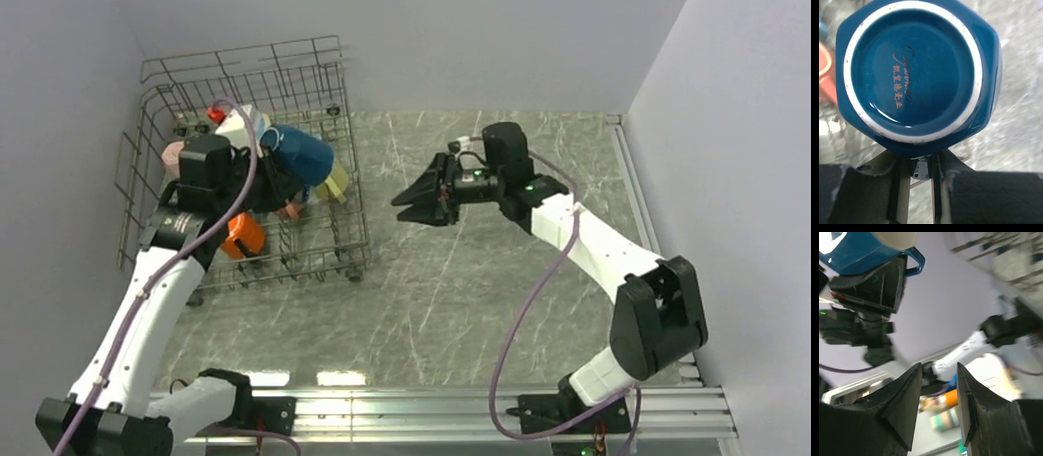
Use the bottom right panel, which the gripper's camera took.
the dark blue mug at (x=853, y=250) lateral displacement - Left: 10.0 cm
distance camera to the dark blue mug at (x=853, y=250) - 20.6 cm
